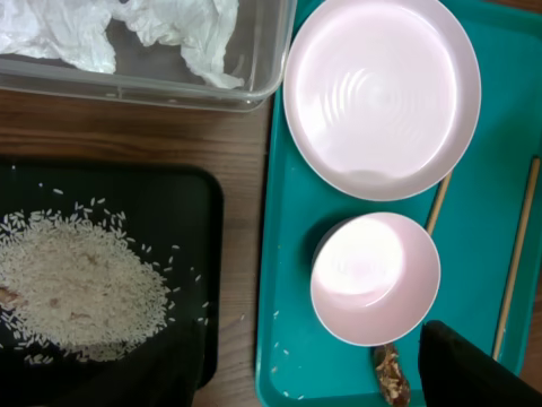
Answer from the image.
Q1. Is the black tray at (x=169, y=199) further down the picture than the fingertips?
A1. No.

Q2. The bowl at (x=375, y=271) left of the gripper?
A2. No.

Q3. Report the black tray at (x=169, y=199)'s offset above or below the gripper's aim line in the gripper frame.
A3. Move the gripper 2.4 in down.

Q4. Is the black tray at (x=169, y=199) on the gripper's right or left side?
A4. Pretty sure it's left.

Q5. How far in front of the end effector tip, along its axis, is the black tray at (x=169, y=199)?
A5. 8.2 in more.

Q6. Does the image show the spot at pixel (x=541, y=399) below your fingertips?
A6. Yes.

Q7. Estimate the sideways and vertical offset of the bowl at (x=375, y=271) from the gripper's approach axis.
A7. It's 2.4 in right and 5.7 in down.

